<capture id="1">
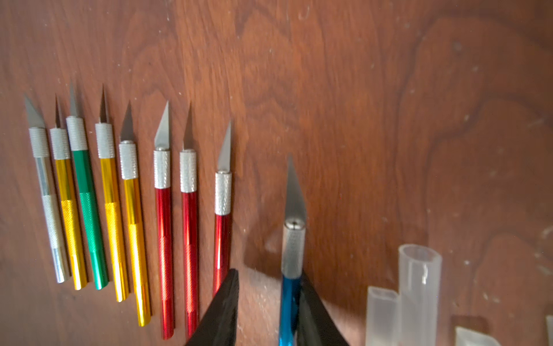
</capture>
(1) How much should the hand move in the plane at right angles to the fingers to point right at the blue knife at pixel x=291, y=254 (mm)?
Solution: right by 11 and up by 12
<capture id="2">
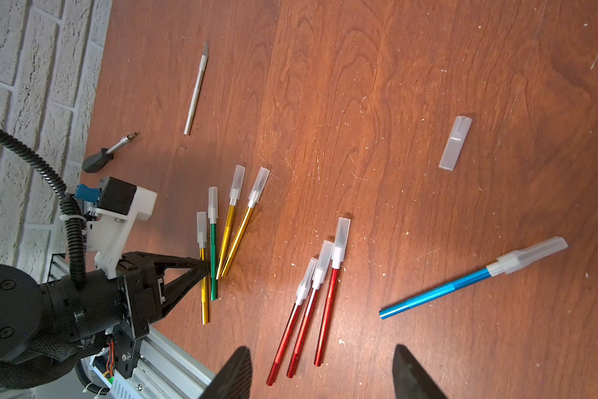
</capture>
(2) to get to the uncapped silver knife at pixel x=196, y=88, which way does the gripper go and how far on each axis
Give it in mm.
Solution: left by 191, up by 84 and forward by 351
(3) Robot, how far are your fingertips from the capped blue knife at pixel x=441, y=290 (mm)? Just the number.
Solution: 145
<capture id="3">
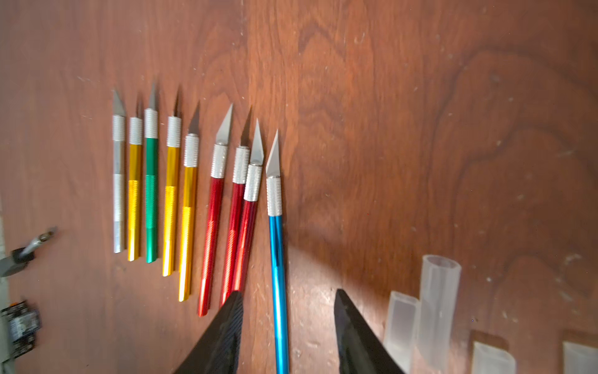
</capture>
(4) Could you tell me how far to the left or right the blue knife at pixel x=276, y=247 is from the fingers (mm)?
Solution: left by 8
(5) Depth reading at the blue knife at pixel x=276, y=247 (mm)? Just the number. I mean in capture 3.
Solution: 122
